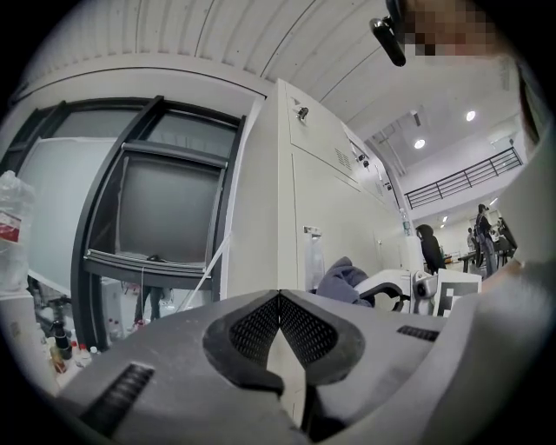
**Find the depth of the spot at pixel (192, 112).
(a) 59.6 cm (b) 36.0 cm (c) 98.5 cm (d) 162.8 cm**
c

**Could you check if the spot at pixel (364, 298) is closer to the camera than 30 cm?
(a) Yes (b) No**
a

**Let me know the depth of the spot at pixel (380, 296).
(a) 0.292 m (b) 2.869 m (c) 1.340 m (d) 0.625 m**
a

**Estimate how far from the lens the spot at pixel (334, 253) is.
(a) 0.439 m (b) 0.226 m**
b

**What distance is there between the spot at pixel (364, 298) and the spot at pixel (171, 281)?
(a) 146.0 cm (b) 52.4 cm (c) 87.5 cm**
c

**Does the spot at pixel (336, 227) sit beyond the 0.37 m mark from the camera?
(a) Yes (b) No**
b

